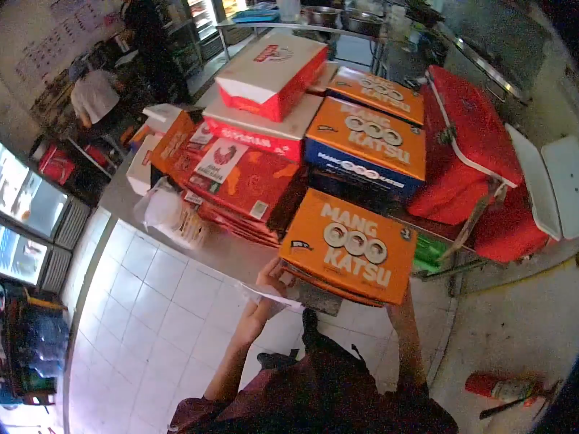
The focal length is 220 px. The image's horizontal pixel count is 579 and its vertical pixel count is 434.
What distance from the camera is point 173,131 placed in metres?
0.498

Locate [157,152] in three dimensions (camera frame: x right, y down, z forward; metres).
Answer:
(-0.336, -0.166, 0.479)

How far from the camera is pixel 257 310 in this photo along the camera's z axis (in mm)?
299

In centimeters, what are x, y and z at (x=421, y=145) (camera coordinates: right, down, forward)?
(20.3, -10.6, 28.1)

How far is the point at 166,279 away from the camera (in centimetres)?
142.5

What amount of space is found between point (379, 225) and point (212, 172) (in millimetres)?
266

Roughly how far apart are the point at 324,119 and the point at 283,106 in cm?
6.2

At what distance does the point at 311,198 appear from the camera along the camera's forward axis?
0.304 m

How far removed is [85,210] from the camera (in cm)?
140.4

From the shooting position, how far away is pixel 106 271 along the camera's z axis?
1423 millimetres

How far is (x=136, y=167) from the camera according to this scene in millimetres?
581

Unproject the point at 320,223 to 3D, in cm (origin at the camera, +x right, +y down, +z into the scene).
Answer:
(4.0, 0.8, 28.5)

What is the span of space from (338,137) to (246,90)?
0.143 metres

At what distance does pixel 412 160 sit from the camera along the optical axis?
26.9cm

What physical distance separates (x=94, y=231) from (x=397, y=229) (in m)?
2.332

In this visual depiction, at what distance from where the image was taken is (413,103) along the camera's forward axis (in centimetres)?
31.3

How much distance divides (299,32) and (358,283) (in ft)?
7.471

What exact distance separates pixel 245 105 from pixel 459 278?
5.635ft
